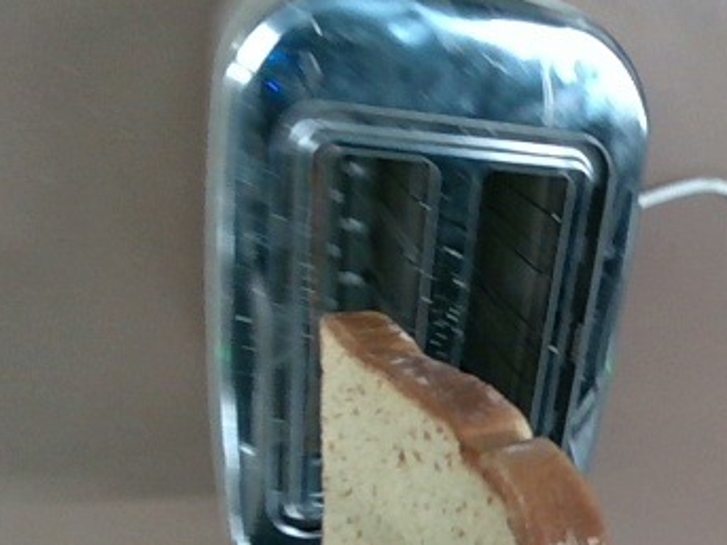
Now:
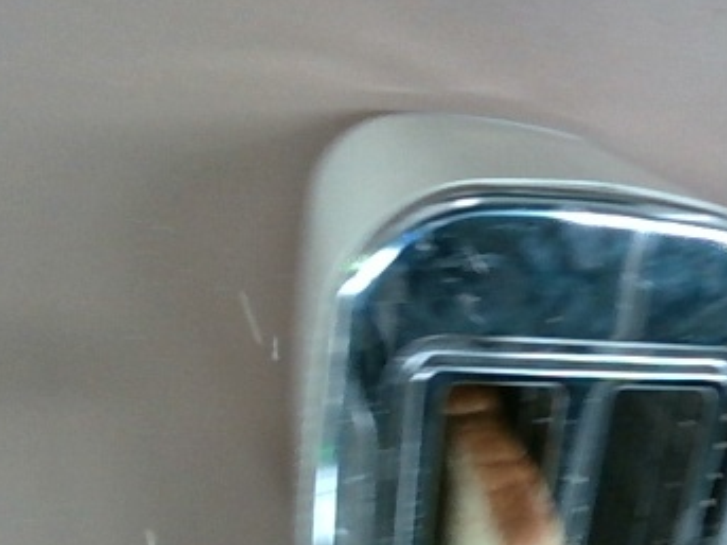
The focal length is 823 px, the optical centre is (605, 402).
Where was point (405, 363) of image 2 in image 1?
[292, 130]
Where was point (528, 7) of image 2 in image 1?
out of view
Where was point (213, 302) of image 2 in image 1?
[123, 145]
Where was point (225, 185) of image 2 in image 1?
[130, 28]
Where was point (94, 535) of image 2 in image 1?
[17, 376]
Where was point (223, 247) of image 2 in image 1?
[131, 90]
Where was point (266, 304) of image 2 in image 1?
[175, 149]
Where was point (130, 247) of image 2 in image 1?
[38, 85]
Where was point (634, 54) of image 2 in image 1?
out of view
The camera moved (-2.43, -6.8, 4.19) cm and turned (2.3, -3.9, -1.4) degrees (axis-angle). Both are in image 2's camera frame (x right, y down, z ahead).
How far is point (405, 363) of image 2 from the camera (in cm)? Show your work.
Same point in image 1: (292, 130)
Lens distortion: small
Without the rotation = (292, 130) rotated by (-2.3, 3.9, 1.4) degrees = (364, 165)
Shift in y = 165 - 363 = -198 px
Pixels from centre = 165 - 402 = -237 px
Depth = (focal length · move down - pixels from centre · move ahead) / shift = (823 · (-6.8) - (-237) · 4.19) / (-198) = (-5596.4 - (-993.03)) / (-198) = -4603.37 / (-198) = 23.2 cm
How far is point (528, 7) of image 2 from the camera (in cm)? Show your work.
Same point in image 1: out of view, so can't triangulate
Depth by eye ≈ 36.6 cm
